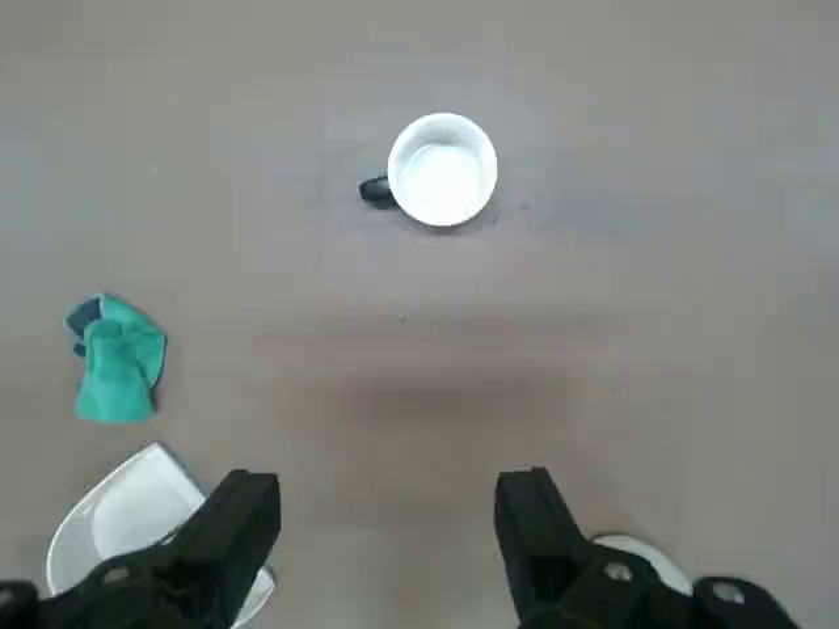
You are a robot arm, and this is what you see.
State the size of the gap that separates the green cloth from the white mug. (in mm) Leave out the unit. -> 263
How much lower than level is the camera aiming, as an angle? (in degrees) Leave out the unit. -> 80
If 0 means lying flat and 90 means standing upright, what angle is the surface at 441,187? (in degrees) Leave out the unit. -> 2
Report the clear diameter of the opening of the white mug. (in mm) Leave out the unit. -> 88
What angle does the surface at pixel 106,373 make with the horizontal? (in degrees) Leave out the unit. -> 6
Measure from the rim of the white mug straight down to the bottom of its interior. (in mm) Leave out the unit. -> 69
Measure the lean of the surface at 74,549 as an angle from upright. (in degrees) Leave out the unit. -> 39
